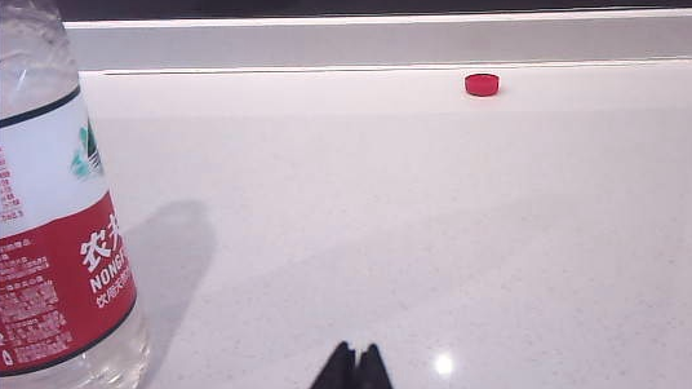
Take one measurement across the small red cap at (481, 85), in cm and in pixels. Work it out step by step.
Physical size ≈ 3.2 cm
Endpoints: (465, 85), (498, 85)
Size in pixels = 498 − 465 = 33 px
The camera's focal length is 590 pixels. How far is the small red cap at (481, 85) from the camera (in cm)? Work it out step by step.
Distance = focal length × physical size ÷ size in pixels = 590 × 3.2 ÷ 33 = 57.2 cm
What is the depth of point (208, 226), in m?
0.358
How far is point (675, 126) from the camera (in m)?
0.476
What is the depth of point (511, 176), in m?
0.405
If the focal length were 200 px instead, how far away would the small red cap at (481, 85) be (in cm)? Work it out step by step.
Distance = focal length × physical size ÷ size in pixels = 200 × 3.2 ÷ 33 = 19.4 cm
